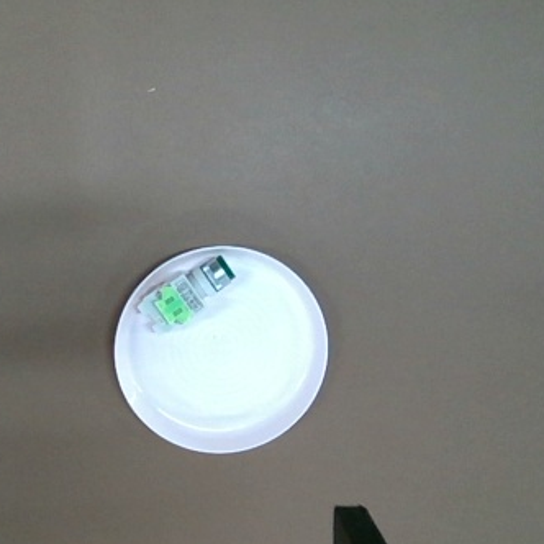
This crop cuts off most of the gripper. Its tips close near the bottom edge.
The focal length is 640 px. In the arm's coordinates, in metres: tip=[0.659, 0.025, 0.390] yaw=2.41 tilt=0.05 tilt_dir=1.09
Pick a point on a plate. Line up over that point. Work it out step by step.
Plate: at (223, 384)
Going straight down, the gripper lands at: (166, 290)
Error right in the image ~ 0.049 m
Error up in the image ~ -0.090 m
Image right, in the arm's axes = (cos(yaw), sin(yaw)) = (cos(2.41), sin(2.41)) = (-0.744, 0.668)
Image up, in the arm's axes = (-sin(yaw), cos(yaw)) = (-0.668, -0.744)
Move = error right * image right + error up * image up = 0.049 * (-0.744, 0.668) + (-0.090) * (-0.668, -0.744) = (0.024, 0.100) m
Goal = tip + move = (0.659, 0.025) + (0.024, 0.100) = (0.683, 0.125) m
Length of the move = sqrt(0.024**2 + 0.100**2) = 0.103 m
Lined up before moving (within 0.02 m)? 0.103 >= 0.02, so no
